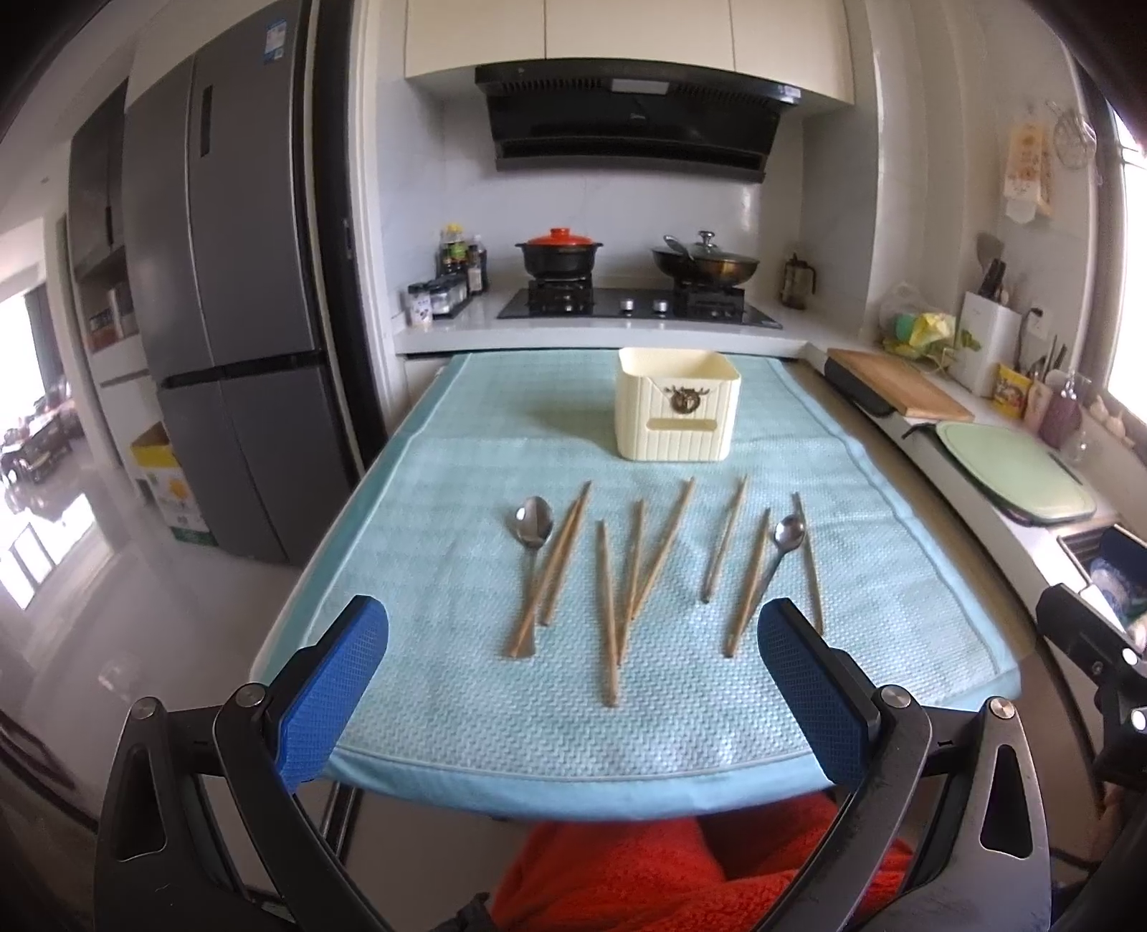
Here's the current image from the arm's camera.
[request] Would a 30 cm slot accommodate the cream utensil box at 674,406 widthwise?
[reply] Yes
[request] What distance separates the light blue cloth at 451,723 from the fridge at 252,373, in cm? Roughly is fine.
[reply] Approx. 116 cm
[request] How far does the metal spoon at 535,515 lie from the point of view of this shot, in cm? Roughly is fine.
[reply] Approx. 49 cm
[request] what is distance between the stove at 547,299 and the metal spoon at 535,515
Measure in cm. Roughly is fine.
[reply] Approx. 87 cm
